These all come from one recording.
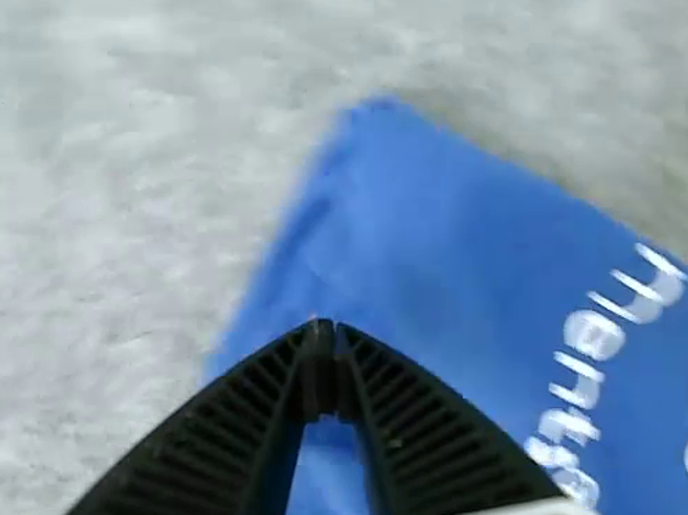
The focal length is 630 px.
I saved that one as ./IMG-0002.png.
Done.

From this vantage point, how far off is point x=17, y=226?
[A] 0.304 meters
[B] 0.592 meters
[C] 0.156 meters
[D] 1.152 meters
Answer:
[C]
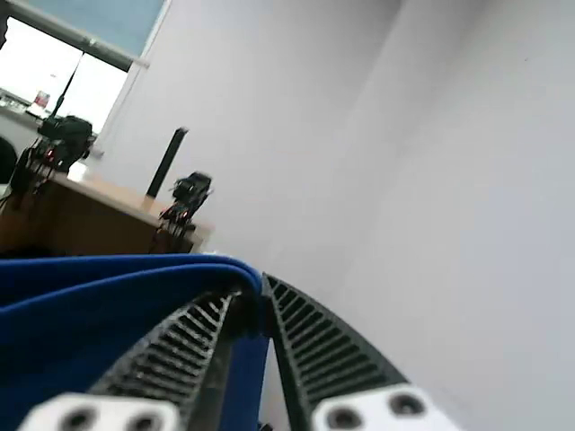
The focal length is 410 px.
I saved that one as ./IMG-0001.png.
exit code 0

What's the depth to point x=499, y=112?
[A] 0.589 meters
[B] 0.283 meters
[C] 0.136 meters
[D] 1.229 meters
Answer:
[D]
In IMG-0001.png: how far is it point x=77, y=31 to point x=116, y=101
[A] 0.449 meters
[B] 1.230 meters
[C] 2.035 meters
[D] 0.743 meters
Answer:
[A]
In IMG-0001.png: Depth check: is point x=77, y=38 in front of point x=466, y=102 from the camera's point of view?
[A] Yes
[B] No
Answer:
[B]
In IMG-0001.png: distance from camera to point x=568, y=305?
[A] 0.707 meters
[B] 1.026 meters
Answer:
[A]
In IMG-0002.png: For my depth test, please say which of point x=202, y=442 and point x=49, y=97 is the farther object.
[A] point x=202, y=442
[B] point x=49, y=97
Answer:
[B]
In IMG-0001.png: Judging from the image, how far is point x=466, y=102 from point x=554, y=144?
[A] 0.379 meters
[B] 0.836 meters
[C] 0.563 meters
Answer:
[C]
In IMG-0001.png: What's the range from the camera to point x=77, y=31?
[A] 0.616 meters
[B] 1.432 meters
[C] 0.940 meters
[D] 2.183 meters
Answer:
[D]
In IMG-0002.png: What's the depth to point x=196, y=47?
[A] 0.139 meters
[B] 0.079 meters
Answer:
[A]
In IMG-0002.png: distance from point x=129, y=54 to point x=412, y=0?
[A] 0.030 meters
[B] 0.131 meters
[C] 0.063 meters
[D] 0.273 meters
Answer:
[C]
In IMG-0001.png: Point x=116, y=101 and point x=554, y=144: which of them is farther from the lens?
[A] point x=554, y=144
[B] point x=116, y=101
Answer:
[B]
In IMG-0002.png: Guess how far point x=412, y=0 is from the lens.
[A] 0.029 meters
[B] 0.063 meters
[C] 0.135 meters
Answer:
[C]
